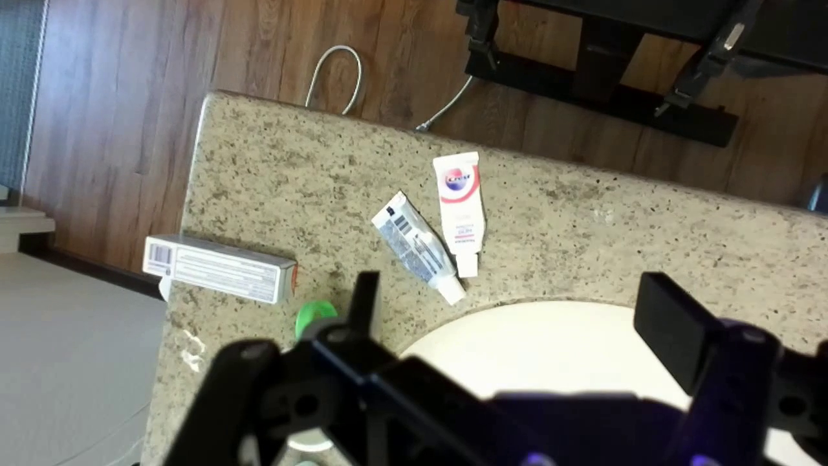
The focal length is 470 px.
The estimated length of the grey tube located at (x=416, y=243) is 10.0 centimeters.
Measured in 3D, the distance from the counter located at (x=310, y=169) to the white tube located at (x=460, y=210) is 14.2 centimeters.
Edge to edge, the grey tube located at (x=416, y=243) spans 3.8 centimeters.
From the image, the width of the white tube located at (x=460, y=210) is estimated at 3.5 centimeters.
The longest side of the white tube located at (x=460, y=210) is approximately 10.1 centimeters.
